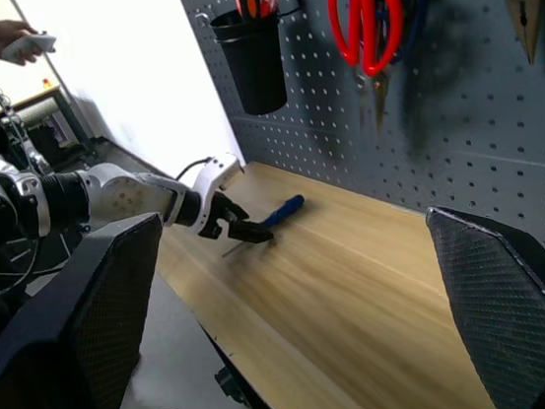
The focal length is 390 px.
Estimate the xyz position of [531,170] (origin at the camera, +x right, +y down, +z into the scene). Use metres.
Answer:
(0.230, -0.030, 0.348)

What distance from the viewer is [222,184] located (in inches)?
20.85

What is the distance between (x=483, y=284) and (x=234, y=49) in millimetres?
435

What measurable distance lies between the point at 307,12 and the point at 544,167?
0.290 m

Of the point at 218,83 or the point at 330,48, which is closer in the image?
the point at 330,48

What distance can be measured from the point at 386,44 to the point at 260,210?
1.175 feet

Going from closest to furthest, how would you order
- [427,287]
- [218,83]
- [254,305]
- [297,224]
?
[427,287], [254,305], [297,224], [218,83]

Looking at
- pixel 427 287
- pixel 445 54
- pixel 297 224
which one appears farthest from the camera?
pixel 297 224

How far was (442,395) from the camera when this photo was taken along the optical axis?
1.006 feet

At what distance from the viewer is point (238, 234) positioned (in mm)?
547

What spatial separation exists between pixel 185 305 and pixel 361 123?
32.7 cm

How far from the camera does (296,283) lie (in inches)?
18.61

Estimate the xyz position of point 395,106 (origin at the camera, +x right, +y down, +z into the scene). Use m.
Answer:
(0.134, -0.106, 0.424)

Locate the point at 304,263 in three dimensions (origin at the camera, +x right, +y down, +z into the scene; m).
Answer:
(0.040, 0.076, 0.498)

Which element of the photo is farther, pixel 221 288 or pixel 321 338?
pixel 221 288

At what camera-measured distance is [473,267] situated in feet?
0.273

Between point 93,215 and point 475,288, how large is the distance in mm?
415

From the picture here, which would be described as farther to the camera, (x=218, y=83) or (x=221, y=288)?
(x=218, y=83)

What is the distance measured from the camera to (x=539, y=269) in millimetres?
68

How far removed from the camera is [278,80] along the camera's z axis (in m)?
0.501

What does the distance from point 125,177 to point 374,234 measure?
31.0cm

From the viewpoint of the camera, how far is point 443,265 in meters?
0.098

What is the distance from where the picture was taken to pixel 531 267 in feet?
0.225
